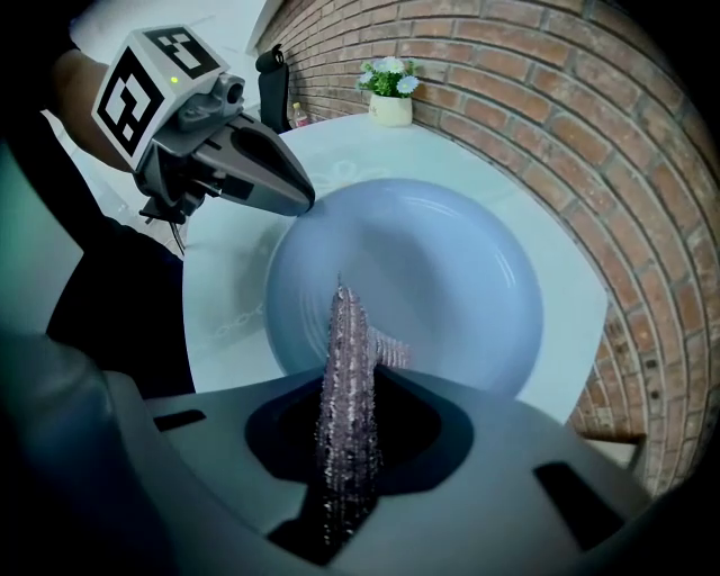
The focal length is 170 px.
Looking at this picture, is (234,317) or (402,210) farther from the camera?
(402,210)

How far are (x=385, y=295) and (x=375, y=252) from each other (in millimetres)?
48

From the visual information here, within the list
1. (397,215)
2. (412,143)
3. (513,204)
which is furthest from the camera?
(412,143)

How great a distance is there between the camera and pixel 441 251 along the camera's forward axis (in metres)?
0.17

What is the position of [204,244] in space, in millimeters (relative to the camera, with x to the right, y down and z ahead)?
(-235, -60, 198)

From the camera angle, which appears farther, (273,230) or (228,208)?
(228,208)

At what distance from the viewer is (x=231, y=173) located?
0.09 meters

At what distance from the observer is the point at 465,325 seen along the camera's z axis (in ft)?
0.45

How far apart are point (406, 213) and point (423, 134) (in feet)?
1.08

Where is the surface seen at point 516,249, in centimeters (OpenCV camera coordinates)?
(15.8, -3.6, 13.7)

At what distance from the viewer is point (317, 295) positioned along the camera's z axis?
0.491ft

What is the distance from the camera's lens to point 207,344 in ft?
0.46

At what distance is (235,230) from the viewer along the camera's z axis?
0.673 feet

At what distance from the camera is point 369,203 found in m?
0.19

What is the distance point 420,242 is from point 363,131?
367mm

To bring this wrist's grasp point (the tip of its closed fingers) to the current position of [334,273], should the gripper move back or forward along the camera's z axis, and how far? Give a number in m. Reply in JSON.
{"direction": "forward", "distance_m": 0.055}

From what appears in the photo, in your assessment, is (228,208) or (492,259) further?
(228,208)

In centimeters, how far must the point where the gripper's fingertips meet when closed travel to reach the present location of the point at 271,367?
8.0

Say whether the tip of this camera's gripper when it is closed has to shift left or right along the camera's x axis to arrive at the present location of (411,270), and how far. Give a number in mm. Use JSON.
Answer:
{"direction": "right", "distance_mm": 56}

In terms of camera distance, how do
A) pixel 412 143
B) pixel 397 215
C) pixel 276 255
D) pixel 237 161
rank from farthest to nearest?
pixel 412 143 → pixel 397 215 → pixel 276 255 → pixel 237 161

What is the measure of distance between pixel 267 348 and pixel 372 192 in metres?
0.20

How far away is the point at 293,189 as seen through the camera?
0.13m

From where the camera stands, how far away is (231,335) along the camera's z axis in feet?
0.47

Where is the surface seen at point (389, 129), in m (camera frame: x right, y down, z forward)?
(0.070, -0.383, 0.334)

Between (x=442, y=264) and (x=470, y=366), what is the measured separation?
0.10m

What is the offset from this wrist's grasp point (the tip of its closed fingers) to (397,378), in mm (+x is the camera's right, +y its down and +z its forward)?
(26, -2, -22)

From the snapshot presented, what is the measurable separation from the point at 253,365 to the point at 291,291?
7.9 cm
